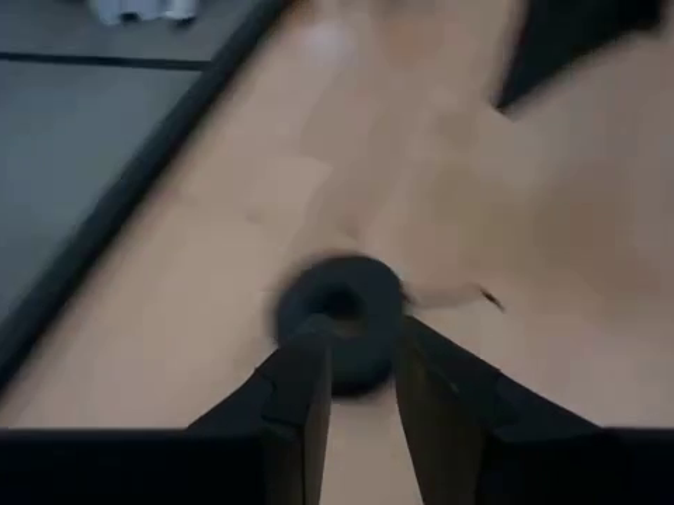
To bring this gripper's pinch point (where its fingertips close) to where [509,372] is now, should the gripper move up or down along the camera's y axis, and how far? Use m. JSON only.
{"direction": "down", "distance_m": 0.037}

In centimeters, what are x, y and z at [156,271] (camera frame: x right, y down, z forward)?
(-11.9, 1.2, 29.5)

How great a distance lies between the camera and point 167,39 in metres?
2.152

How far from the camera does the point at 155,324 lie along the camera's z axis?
27.1 centimetres

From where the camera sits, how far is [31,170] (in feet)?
5.791

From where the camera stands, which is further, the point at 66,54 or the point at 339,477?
the point at 66,54

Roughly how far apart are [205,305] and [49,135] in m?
2.036

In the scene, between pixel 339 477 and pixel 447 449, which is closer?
pixel 447 449

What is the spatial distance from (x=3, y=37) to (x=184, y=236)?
10.281ft

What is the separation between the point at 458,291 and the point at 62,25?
119.64 inches

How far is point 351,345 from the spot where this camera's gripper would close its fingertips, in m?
0.101

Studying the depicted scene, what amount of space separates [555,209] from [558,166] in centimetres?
3.5

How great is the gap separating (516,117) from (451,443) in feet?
0.938

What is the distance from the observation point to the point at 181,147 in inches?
14.24

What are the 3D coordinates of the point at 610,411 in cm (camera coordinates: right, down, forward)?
(12.0, 7.0, 20.0)

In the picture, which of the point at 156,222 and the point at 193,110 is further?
the point at 193,110

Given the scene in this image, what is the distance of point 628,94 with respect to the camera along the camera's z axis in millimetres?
303

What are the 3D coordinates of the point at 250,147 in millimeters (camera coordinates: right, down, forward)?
(-66, -80, 346)

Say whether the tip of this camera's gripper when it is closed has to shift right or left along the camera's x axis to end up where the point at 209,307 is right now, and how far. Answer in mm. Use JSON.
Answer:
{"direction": "left", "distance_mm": 84}

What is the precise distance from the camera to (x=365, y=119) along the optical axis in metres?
0.338

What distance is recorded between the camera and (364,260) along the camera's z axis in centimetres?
23.4

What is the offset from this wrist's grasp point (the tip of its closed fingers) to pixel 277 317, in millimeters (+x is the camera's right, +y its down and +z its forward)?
(-37, 13, 117)

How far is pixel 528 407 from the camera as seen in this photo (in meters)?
0.063

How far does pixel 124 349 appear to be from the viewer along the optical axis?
266 mm

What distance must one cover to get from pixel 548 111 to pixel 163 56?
7.075 feet

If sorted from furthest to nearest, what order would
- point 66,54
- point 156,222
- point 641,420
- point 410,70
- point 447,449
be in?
point 66,54 → point 410,70 → point 156,222 → point 641,420 → point 447,449

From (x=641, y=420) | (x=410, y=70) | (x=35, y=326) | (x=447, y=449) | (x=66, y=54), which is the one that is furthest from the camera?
(x=66, y=54)
